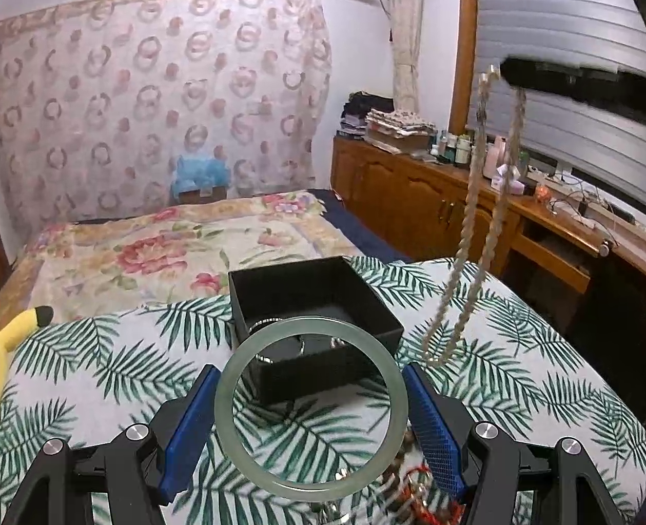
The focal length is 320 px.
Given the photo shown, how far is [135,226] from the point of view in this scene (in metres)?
1.160

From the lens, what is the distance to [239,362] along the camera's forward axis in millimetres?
111

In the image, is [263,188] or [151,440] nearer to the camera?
[151,440]

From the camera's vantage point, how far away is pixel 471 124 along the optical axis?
171.7cm

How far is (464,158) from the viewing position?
1654 mm

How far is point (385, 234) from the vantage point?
1.937 meters

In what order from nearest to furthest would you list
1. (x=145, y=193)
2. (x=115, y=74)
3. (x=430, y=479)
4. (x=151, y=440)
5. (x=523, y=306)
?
1. (x=151, y=440)
2. (x=430, y=479)
3. (x=523, y=306)
4. (x=115, y=74)
5. (x=145, y=193)

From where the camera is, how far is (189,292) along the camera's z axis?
0.810m

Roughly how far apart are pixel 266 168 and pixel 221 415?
2.140m

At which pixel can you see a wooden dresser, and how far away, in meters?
[416, 185], 1.621 meters

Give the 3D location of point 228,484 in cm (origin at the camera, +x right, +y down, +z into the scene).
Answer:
(-6.6, 15.5, 17.5)

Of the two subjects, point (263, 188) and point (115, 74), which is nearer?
point (115, 74)

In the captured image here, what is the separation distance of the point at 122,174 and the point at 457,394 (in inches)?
81.71

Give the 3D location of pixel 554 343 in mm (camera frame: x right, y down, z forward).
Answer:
(317, 102, 336)

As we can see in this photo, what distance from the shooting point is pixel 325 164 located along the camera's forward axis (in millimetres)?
2321

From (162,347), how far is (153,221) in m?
1.114

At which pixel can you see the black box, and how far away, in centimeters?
(329,375), 24.9 centimeters

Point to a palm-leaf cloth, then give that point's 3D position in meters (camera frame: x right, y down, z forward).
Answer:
(108,375), at (-0.205, 0.104, 0.236)

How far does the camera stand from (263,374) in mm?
216

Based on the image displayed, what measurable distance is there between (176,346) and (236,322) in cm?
6.8

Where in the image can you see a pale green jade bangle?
[313,490]
